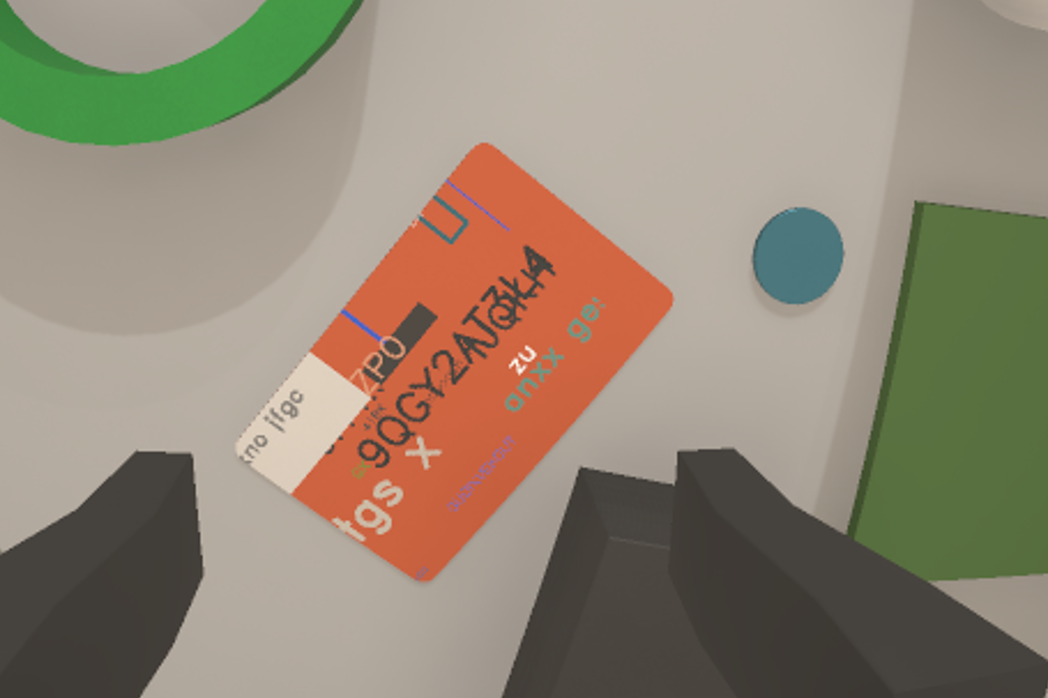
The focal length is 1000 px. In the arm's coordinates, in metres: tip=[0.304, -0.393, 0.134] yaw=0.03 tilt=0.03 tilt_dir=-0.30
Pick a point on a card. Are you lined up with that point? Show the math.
Card: pixel (454, 367)
Spot straight below the gripper: (425, 363)
Error right in the picture ≈ 0.006 m
Error up in the picture ≈ -0.001 m
Picture right, in the arm's axes = (cos(yaw), sin(yaw)) = (cos(0.03), sin(0.03)) = (1.000, 0.030)
Picture up, in the arm's axes = (-sin(yaw), cos(yaw)) = (-0.030, 1.000)
Move = error right × picture right + error up × picture up = 0.006 × (1.000, 0.030) + (-0.001) × (-0.030, 1.000) = (0.006, -0.001) m
Target = tip + move = (0.304, -0.393) + (0.006, -0.001) = (0.310, -0.394) m
Distance to move = √(0.006² + (-0.001)²) = 0.006 m
Lined up (within 0.02 m)? 0.006 < 0.02, so yes
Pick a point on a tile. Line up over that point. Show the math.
Tile: pixel (1021, 392)
Spot straight below the gripper: (425, 363)
Error right in the picture ≈ 0.142 m
Error up in the picture ≈ -0.013 m
Picture right, in the arm's axes = (cos(yaw), sin(yaw)) = (cos(0.03), sin(0.03)) = (1.000, 0.030)
Picture up, in the arm's axes = (-sin(yaw), cos(yaw)) = (-0.030, 1.000)
Move = error right × picture right + error up × picture up = 0.142 × (1.000, 0.030) + (-0.013) × (-0.030, 1.000) = (0.142, -0.009) m
Target = tip + move = (0.304, -0.393) + (0.142, -0.009) = (0.446, -0.402) m
Distance to move = √(0.142² + (-0.009)²) = 0.142 m
Lined up already (within 0.02 m)? 0.142 ≥ 0.02, so no
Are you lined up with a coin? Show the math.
Coin: pixel (798, 256)
Spot straight below the gripper: (425, 363)
Error right in the picture ≈ 0.080 m
Error up in the picture ≈ 0.022 m
Picture right, in the arm's axes = (cos(yaw), sin(yaw)) = (cos(0.03), sin(0.03)) = (1.000, 0.030)
Picture up, in the arm's axes = (-sin(yaw), cos(yaw)) = (-0.030, 1.000)
Move = error right × picture right + error up × picture up = 0.080 × (1.000, 0.030) + 0.022 × (-0.030, 1.000) = (0.079, 0.024) m
Target = tip + move = (0.304, -0.393) + (0.079, 0.024) = (0.383, -0.369) m
Distance to move = √(0.079² + 0.024²) = 0.083 m
Lined up (within 0.02 m)? 0.083 ≥ 0.02, so no
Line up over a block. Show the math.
Block: pixel (616, 646)
Spot straight below the gripper: (425, 363)
Error right in the picture ≈ 0.036 m
Error up in the picture ≈ -0.050 m
Picture right, in the arm's axes = (cos(yaw), sin(yaw)) = (cos(0.03), sin(0.03)) = (1.000, 0.030)
Picture up, in the arm's axes = (-sin(yaw), cos(yaw)) = (-0.030, 1.000)
Move = error right × picture right + error up × picture up = 0.036 × (1.000, 0.030) + (-0.050) × (-0.030, 1.000) = (0.037, -0.049) m
Target = tip + move = (0.304, -0.393) + (0.037, -0.049) = (0.341, -0.442) m
Distance to move = √(0.037² + (-0.049)²) = 0.061 m
Lined up already (within 0.02 m)? 0.061 ≥ 0.02, so no
